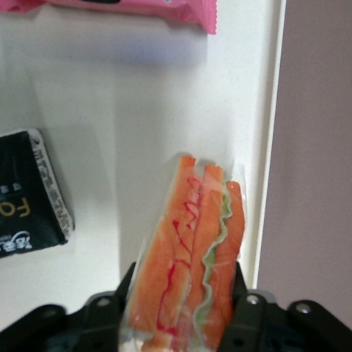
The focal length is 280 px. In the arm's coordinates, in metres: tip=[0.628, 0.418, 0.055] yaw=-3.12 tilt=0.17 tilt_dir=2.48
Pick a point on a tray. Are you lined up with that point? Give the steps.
Tray: pixel (114, 110)
Spot straight below the gripper: (187, 273)
Gap right in the picture ≈ -0.040 m
Gap up in the picture ≈ 0.088 m
Picture right, in the arm's axes = (cos(yaw), sin(yaw)) = (cos(-3.12), sin(-3.12)) = (-1.000, -0.022)
Picture up, in the arm's axes = (-sin(yaw), cos(yaw)) = (0.022, -1.000)
Move = gap right · picture right + gap up · picture up = -0.040 · (-1.000, -0.022) + 0.088 · (0.022, -1.000) = (0.042, -0.087) m
New position = tip + move = (0.628, 0.418) + (0.042, -0.087) = (0.670, 0.331) m
Length of the move = √(0.042² + (-0.087)²) = 0.097 m
Lined up (within 0.02 m)? 0.097 ≥ 0.02, so no
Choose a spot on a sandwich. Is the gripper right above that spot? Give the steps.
Sandwich: pixel (191, 250)
Spot straight below the gripper: (187, 273)
Gap right in the picture ≈ 0.001 m
Gap up in the picture ≈ 0.023 m
Picture right, in the arm's axes = (cos(yaw), sin(yaw)) = (cos(-3.12), sin(-3.12)) = (-1.000, -0.022)
Picture up, in the arm's axes = (-sin(yaw), cos(yaw)) = (0.022, -1.000)
Move = gap right · picture right + gap up · picture up = 0.001 · (-1.000, -0.022) + 0.023 · (0.022, -1.000) = (0.000, -0.023) m
New position = tip + move = (0.628, 0.418) + (0.000, -0.023) = (0.628, 0.395) m
Length of the move = √(0.000² + (-0.023)²) = 0.023 m
Lined up (within 0.02 m)? 0.023 ≥ 0.02, so no
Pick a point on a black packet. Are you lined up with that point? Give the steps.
Black packet: pixel (12, 195)
Spot straight below the gripper: (187, 273)
Gap right in the picture ≈ -0.097 m
Gap up in the picture ≈ 0.042 m
Picture right, in the arm's axes = (cos(yaw), sin(yaw)) = (cos(-3.12), sin(-3.12)) = (-1.000, -0.022)
Picture up, in the arm's axes = (-sin(yaw), cos(yaw)) = (0.022, -1.000)
Move = gap right · picture right + gap up · picture up = -0.097 · (-1.000, -0.022) + 0.042 · (0.022, -1.000) = (0.098, -0.040) m
New position = tip + move = (0.628, 0.418) + (0.098, -0.040) = (0.726, 0.378) m
Length of the move = √(0.098² + (-0.040)²) = 0.106 m
Lined up (within 0.02 m)? 0.106 ≥ 0.02, so no
